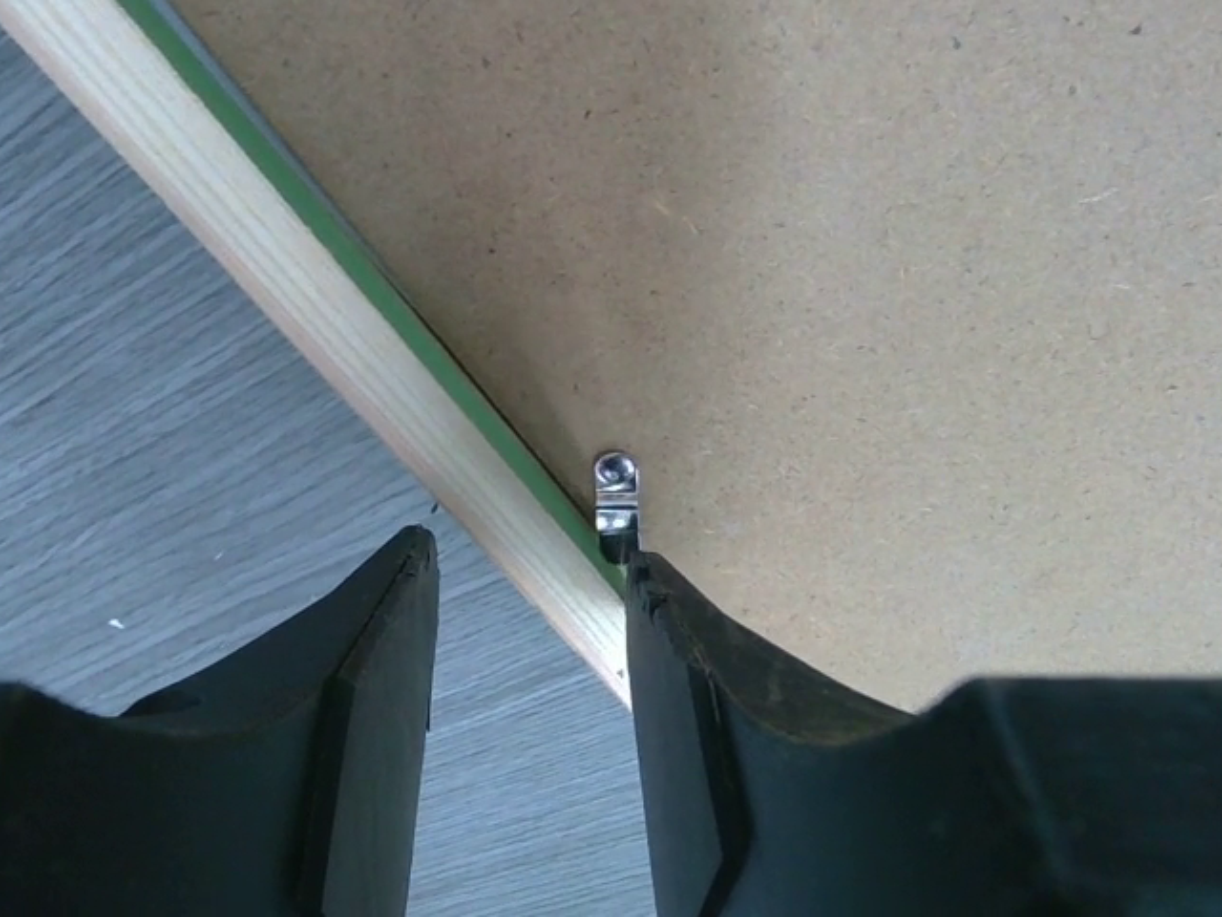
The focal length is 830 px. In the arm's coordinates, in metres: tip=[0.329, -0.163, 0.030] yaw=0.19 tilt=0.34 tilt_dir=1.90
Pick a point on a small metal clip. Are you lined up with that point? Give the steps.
Small metal clip: at (611, 467)
Going straight down, the gripper lands at: (530, 561)
Offset right in the picture ≈ 0.014 m
Offset up in the picture ≈ 0.017 m
Picture right, in the arm's axes = (cos(yaw), sin(yaw)) = (cos(0.19), sin(0.19)) = (0.982, 0.189)
Picture up, in the arm's axes = (-sin(yaw), cos(yaw)) = (-0.189, 0.982)
Move = offset right * picture right + offset up * picture up = 0.014 * (0.982, 0.189) + 0.017 * (-0.189, 0.982) = (0.011, 0.019) m
New position = tip + move = (0.329, -0.163) + (0.011, 0.019) = (0.340, -0.144) m
Distance to move = sqrt(0.011^2 + 0.019^2) = 0.022 m
Lined up (within 0.02 m)? 0.022 >= 0.02, so no
